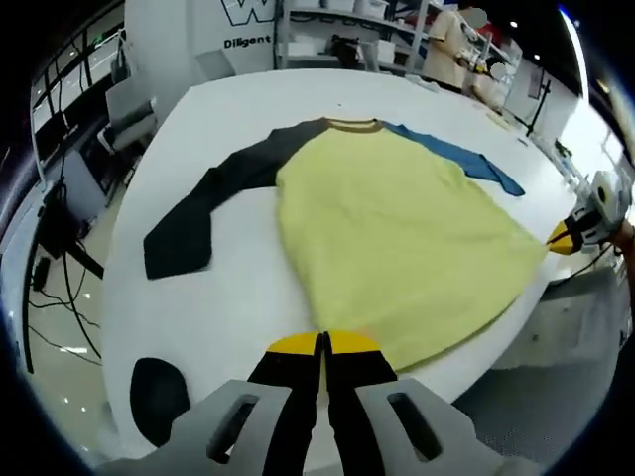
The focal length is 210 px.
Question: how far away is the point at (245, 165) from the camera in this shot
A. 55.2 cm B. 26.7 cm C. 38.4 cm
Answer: B

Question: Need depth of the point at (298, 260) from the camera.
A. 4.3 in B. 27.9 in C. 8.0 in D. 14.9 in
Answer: C

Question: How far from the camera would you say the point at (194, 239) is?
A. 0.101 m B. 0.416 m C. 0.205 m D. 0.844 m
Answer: C

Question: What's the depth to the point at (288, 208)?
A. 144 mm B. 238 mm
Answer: B

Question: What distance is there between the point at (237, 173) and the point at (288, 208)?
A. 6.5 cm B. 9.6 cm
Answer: B

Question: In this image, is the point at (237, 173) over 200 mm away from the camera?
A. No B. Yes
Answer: B

